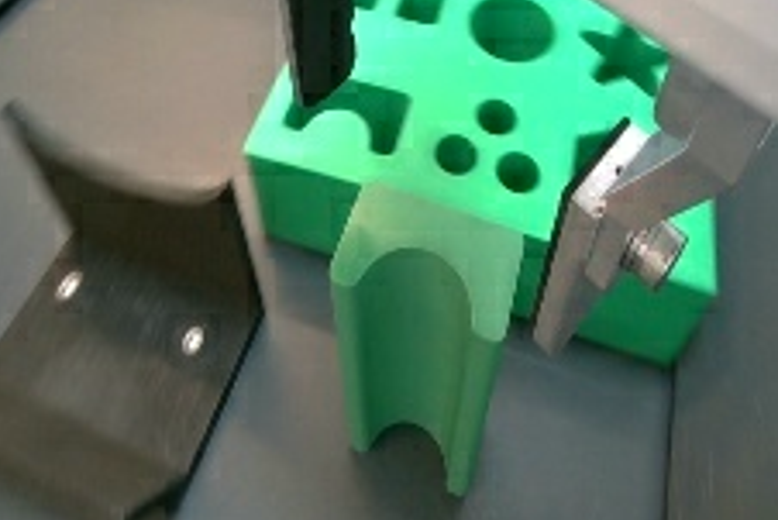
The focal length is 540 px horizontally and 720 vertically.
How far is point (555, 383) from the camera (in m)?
0.270
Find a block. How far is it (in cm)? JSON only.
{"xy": [425, 290], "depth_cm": 19.1}
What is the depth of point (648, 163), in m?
0.099
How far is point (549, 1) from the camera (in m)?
0.333
